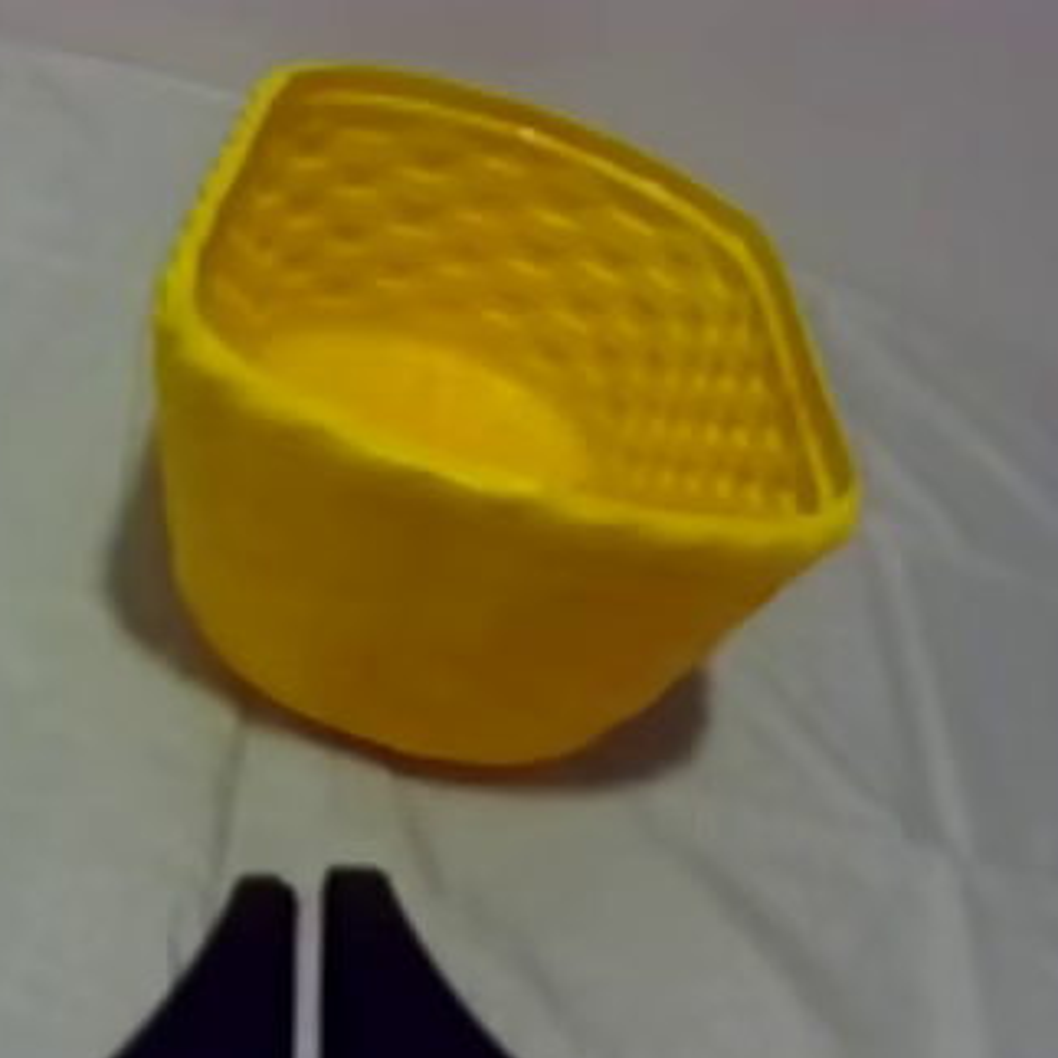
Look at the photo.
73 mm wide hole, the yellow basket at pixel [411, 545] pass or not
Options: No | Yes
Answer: No
